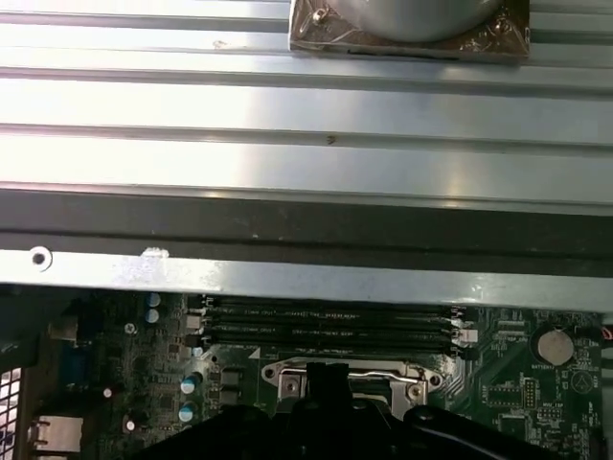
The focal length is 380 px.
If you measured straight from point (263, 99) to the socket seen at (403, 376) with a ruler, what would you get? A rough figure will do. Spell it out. one hundred ninety-four millimetres
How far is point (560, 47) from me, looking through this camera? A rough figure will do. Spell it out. two hundred fifty-five millimetres
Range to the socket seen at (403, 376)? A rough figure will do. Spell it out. two hundred twelve millimetres
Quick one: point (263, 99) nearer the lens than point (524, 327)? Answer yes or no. no
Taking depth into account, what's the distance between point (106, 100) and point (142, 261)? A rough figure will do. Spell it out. two hundred twenty-nine millimetres
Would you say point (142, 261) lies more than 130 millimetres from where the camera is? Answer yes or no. no
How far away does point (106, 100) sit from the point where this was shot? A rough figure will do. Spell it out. two hundred fifty-five millimetres
